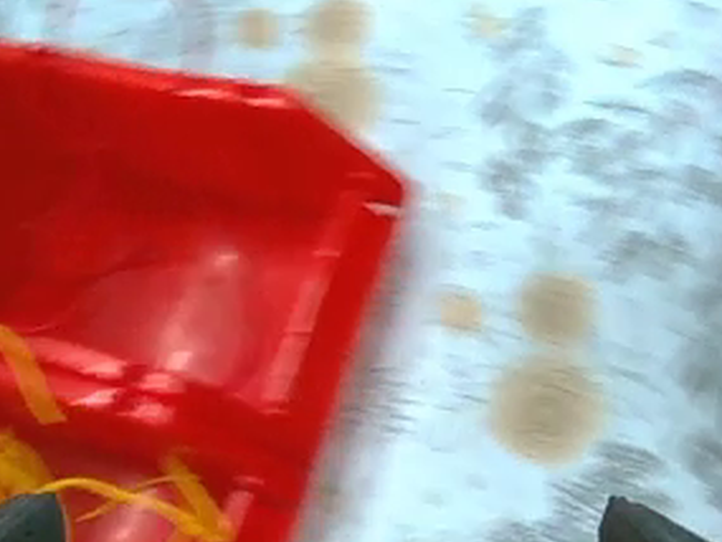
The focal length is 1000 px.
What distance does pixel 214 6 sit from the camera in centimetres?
48.9

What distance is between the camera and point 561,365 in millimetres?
386

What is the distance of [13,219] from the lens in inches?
16.85

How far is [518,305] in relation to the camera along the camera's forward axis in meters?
0.40

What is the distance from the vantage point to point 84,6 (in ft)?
1.65

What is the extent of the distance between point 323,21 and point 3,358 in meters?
0.23

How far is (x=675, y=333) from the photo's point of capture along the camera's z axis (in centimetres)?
38.4

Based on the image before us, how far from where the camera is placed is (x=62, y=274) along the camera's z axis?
1.432 feet

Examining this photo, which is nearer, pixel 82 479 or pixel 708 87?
pixel 82 479

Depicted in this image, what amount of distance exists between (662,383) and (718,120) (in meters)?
0.12

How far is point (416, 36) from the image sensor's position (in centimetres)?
46.2

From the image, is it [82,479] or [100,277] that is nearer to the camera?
[82,479]

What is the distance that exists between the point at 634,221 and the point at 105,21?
269 mm

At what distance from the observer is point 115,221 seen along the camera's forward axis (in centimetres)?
44.3

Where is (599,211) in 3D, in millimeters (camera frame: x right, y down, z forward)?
(96, -23, 411)

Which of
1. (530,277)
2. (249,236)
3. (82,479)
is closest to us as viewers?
(82,479)

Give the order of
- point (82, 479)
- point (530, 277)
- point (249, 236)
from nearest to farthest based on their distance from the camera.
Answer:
point (82, 479)
point (530, 277)
point (249, 236)

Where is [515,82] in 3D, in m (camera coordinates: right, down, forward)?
(0.066, -0.080, 0.444)

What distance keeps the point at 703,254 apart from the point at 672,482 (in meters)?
0.09

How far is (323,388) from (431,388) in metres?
0.05

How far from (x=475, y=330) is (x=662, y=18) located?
0.16 m

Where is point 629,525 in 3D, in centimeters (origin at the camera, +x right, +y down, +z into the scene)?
(3.7, 3.4, 13.2)

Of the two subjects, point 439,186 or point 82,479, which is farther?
point 439,186
